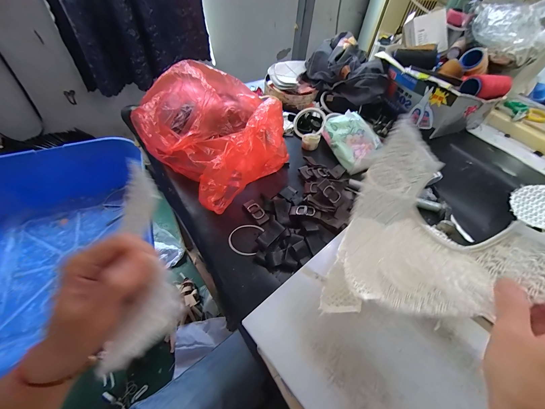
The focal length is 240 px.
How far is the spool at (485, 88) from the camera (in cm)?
51.6
